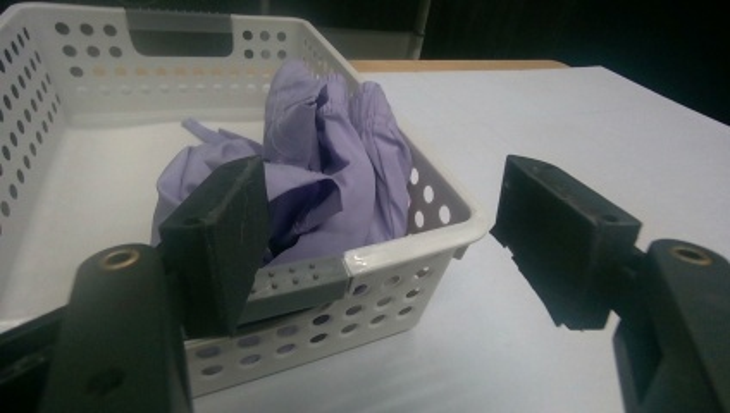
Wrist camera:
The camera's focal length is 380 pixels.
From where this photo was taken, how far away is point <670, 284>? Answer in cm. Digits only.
6.1

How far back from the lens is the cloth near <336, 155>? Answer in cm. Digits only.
16.5

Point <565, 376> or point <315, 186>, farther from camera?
point <565, 376>

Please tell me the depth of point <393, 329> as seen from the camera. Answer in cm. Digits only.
19.3

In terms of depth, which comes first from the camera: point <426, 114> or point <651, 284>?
point <651, 284>

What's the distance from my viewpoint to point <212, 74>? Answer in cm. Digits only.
33.6

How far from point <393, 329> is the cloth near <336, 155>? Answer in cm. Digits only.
9.4

